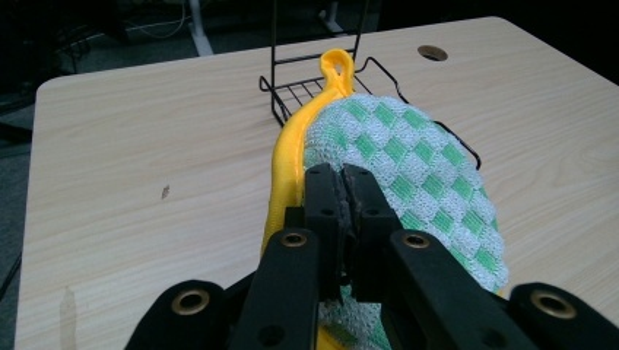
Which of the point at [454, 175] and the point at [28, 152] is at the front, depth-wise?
point at [454, 175]
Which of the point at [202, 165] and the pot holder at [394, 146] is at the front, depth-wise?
pot holder at [394, 146]
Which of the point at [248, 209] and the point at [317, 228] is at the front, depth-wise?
point at [317, 228]
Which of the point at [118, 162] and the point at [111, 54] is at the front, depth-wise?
point at [118, 162]
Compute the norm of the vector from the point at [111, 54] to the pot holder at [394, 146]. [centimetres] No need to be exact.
175
